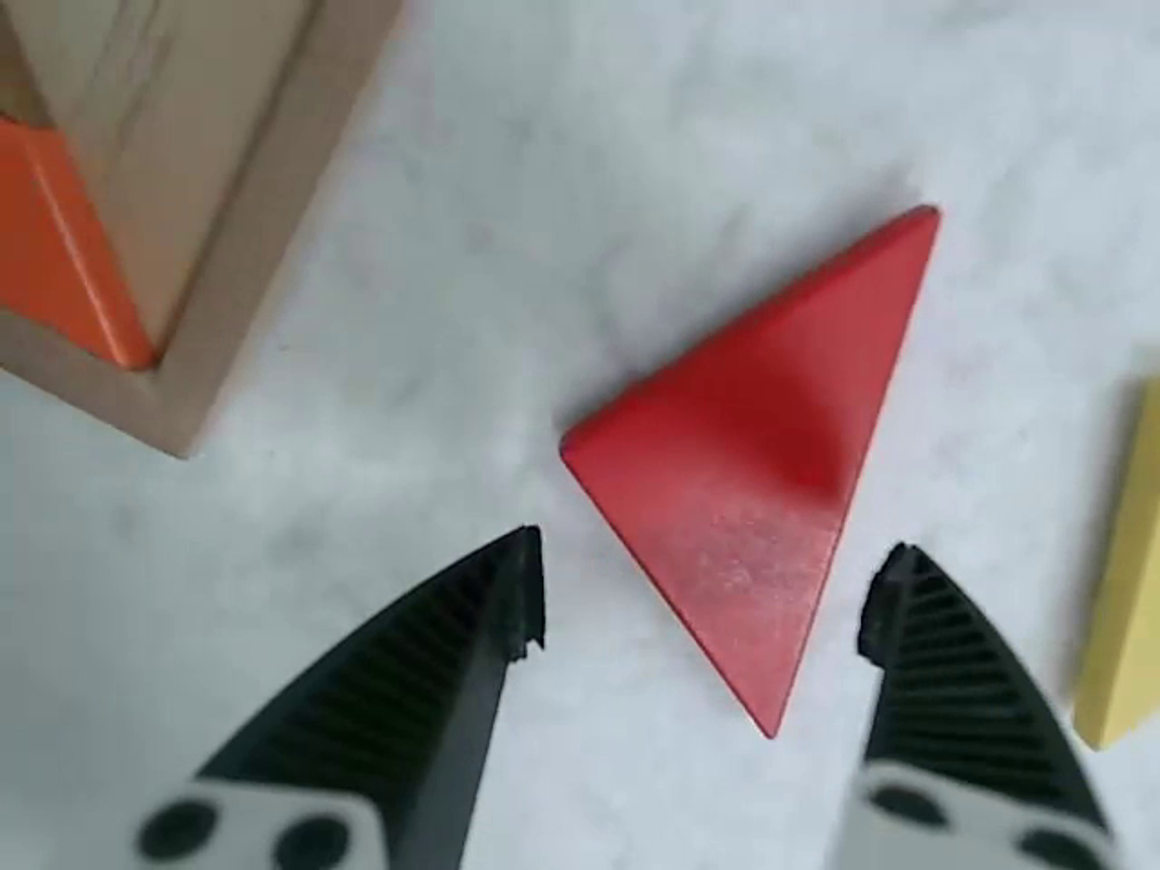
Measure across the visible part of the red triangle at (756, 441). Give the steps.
Physical size ≈ 4.6 cm
Edge pixels: (617, 397), (860, 475)
Apparent size = √((860 - 617)² + (475 - 397)²) = 255 px
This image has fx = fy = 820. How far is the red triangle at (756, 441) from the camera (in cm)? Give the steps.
Depth = focal length · physical size / apparent size = 820 · 4.6 / 255 = 14.8 cm
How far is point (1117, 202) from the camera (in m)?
0.137
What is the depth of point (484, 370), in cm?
14.7
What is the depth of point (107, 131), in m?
0.132
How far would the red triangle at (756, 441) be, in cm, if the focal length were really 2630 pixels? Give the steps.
Depth = focal length · physical size / apparent size = 2630 · 4.6 / 255 = 47.4 cm
